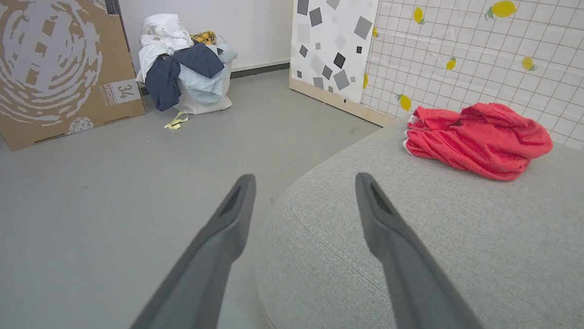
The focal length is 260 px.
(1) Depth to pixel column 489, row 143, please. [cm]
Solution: ~33.0cm.
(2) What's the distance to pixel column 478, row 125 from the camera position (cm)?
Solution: ~34.8cm.
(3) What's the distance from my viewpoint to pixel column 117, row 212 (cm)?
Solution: ~82.1cm.
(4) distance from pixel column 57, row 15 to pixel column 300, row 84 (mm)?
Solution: ~1178mm.
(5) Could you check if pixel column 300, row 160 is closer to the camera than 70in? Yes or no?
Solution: Yes.
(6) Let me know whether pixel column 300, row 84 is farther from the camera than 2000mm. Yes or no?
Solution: No.
